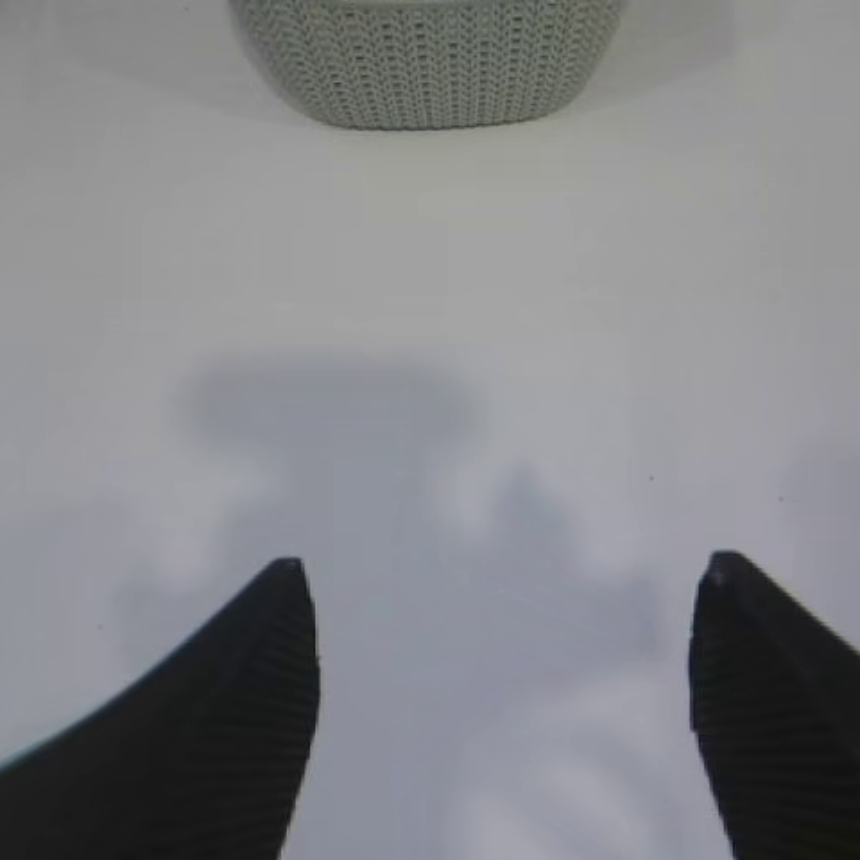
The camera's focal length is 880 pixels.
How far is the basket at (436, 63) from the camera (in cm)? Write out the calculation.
Real span ≈ 11.9 cm
Opposite edges: (267, 64), (595, 64)
Span in the image = 595 − 267 = 328 px
Depth = focal length × real span ÷ span in the image = 880 × 11.9 ÷ 328 = 31.9 cm
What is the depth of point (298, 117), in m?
0.351
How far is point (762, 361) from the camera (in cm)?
31.1
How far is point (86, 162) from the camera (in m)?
0.341
